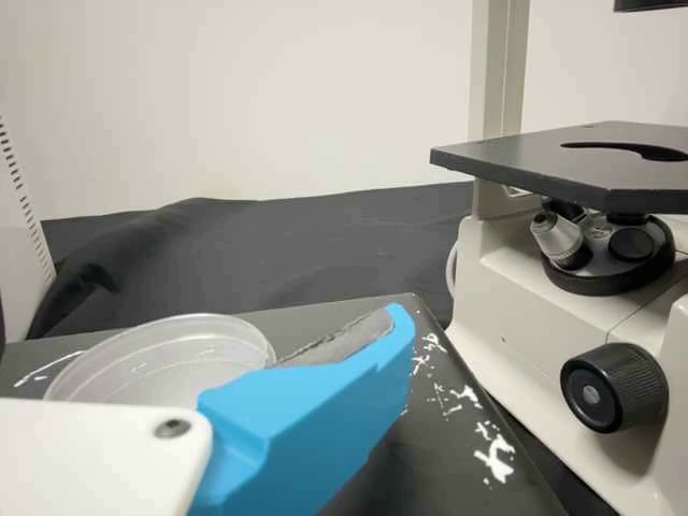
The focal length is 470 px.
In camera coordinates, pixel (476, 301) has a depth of 0.377 m.
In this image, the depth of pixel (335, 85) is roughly 0.878 m.
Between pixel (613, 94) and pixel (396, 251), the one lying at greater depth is pixel (613, 94).
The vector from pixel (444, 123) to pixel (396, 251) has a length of 0.386 m.
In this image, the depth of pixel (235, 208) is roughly 0.912 m.
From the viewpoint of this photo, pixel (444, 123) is 0.906 m away.
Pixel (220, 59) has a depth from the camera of 0.860 m.
